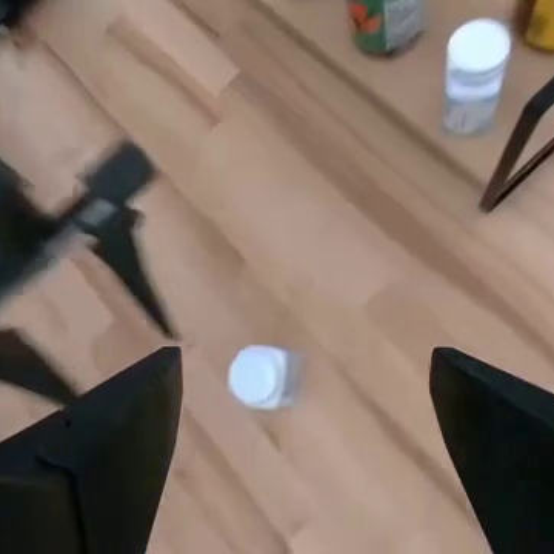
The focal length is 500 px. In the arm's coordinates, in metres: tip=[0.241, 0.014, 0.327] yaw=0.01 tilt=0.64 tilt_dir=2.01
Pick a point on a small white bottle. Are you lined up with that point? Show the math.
Small white bottle: pixel (479, 45)
Spot straight below the gripper: (397, 381)
Offset right in the picture ~ 0.073 m
Offset up in the picture ~ 0.217 m
Picture right, in the arm's axes = (cos(yaw), sin(yaw)) = (cos(0.01), sin(0.01)) = (1.000, 0.010)
Picture up, in the arm's axes = (-sin(yaw), cos(yaw)) = (-0.010, 1.000)
Move = offset right * picture right + offset up * picture up = 0.073 * (1.000, 0.010) + 0.217 * (-0.010, 1.000) = (0.071, 0.218) m
Goal = tip + move = (0.241, 0.014) + (0.071, 0.218) = (0.312, 0.232) m
Distance to move = sqrt(0.071**2 + 0.218**2) = 0.229 m
Lined up (within 0.02 m)? 0.229 >= 0.02, so no
